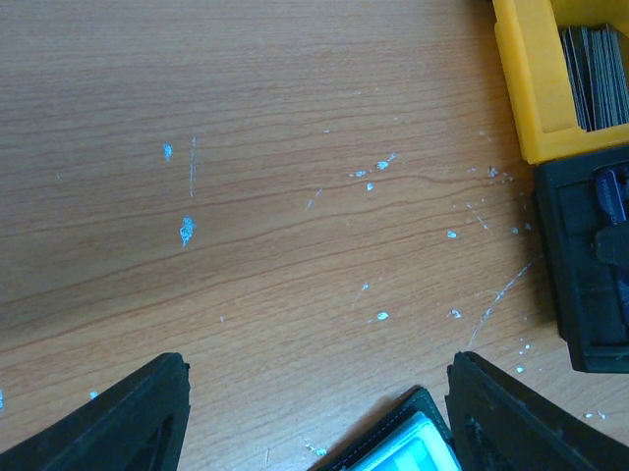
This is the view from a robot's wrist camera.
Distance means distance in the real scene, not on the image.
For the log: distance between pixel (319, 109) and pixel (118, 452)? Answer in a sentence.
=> Pixel (118, 452) lies at a distance from pixel (319, 109) of about 185 mm.
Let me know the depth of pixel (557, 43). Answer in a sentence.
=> The range from the camera to pixel (557, 43) is 222 mm.
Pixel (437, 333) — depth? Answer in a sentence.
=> Pixel (437, 333) appears at a camera distance of 215 mm.
